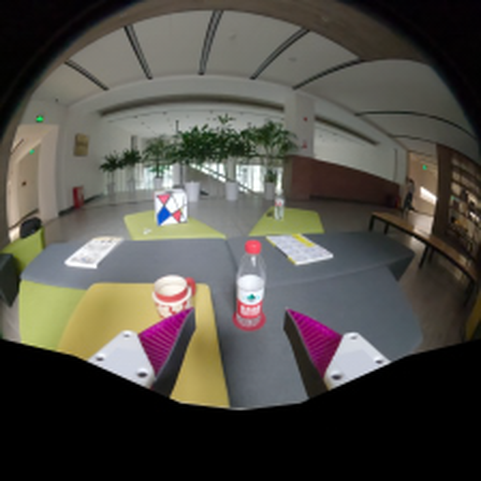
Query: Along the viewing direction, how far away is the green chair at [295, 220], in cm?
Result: 147.5 centimeters
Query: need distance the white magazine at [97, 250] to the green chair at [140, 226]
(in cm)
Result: 42.5 centimeters
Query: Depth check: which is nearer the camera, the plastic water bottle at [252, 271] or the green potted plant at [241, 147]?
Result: The plastic water bottle
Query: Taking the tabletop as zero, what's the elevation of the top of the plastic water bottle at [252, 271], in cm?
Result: 22.8 centimeters
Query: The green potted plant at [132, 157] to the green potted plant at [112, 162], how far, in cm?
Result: 73.6 centimeters
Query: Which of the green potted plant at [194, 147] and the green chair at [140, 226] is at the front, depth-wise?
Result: The green chair
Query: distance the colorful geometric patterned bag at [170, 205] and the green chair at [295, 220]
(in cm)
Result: 95.6 centimeters
